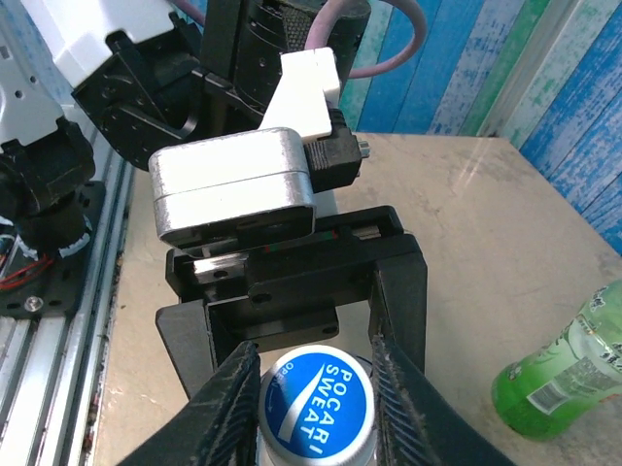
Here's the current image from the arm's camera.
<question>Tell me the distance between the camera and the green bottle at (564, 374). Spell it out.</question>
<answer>three hundred two millimetres</answer>
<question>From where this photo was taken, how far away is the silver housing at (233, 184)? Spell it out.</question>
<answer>ninety-six millimetres</answer>
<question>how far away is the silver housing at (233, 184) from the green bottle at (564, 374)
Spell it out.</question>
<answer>three hundred twenty-eight millimetres</answer>
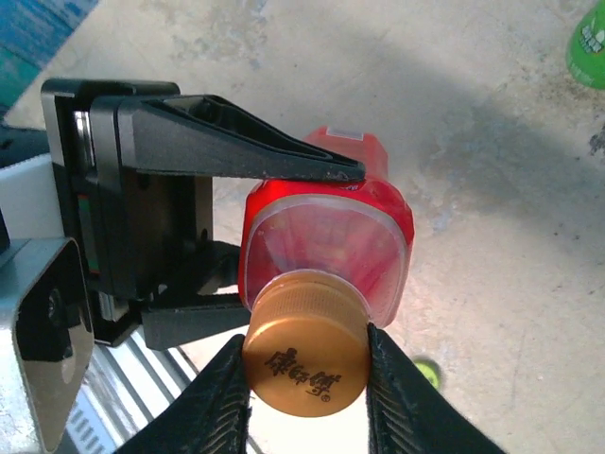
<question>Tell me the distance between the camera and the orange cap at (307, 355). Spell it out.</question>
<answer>eighty-five millimetres</answer>
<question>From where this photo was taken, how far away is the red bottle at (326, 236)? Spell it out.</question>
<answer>one hundred fifteen millimetres</answer>
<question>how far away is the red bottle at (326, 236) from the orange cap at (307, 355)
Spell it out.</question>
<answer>forty-one millimetres</answer>
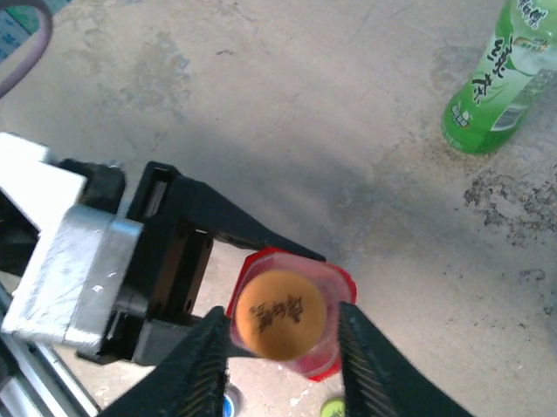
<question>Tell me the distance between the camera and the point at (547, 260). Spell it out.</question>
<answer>three hundred nine millimetres</answer>
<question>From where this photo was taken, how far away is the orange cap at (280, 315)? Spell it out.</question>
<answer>one hundred nine millimetres</answer>
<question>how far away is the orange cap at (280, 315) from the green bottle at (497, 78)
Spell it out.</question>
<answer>two hundred fifty-four millimetres</answer>
